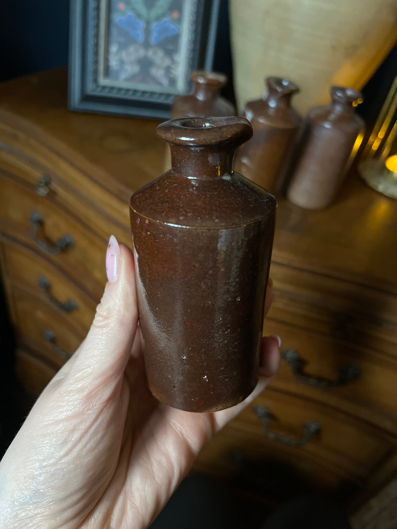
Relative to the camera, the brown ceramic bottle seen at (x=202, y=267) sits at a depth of twenty-three centimetres.
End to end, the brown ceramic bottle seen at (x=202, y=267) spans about twelve centimetres.
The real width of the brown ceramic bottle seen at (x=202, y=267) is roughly five centimetres.
